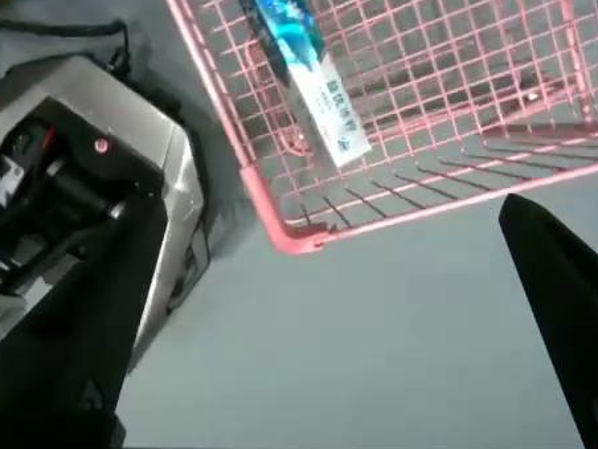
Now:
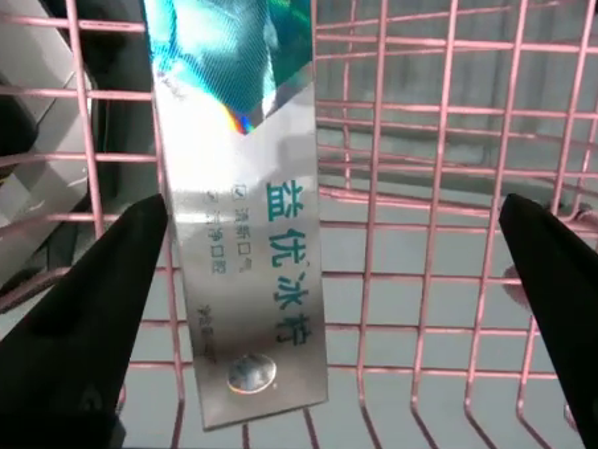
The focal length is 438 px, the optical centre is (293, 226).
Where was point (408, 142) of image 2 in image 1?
[393, 85]
